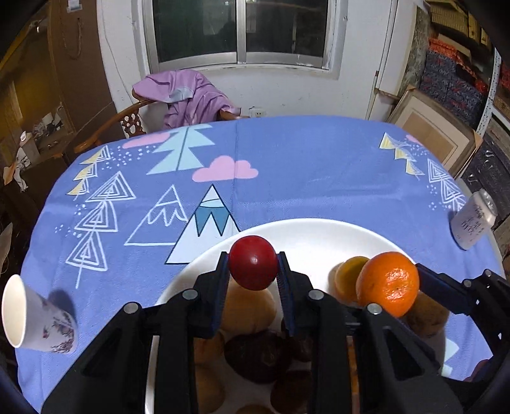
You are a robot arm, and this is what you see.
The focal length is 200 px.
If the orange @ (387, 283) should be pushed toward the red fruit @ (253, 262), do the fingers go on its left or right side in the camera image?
right
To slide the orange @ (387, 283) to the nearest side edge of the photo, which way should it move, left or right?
right
